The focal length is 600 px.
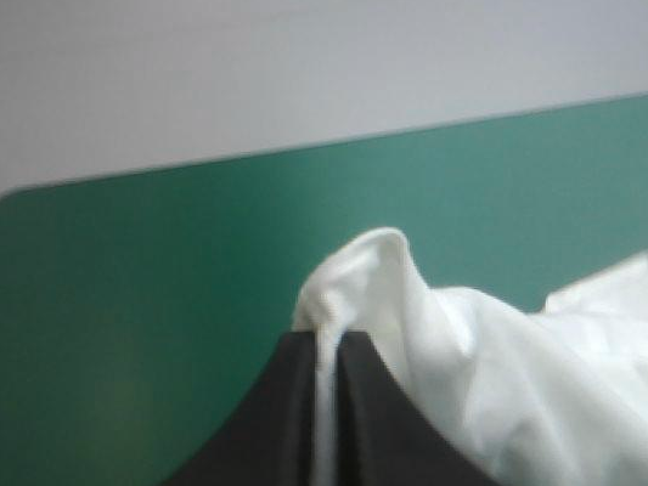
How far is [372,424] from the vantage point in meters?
0.083

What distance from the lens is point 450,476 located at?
71 mm

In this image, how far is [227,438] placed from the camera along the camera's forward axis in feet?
0.263

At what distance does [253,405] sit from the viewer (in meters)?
0.089

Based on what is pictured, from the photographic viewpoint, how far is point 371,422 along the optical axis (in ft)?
0.274

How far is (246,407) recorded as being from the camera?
0.088m

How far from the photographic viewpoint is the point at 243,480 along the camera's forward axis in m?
0.070

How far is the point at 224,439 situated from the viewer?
80mm
